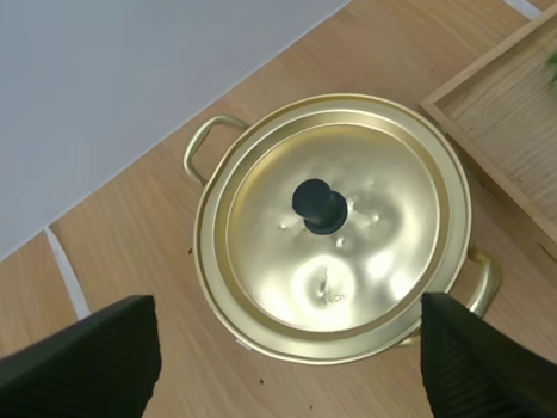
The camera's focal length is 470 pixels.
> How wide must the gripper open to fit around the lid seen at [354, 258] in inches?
6.6 in
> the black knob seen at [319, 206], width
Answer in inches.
0.9 in
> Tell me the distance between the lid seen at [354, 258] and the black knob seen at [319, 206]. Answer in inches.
1.5 in
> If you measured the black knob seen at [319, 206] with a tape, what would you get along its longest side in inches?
1.3 in
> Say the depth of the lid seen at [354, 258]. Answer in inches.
10.4 in
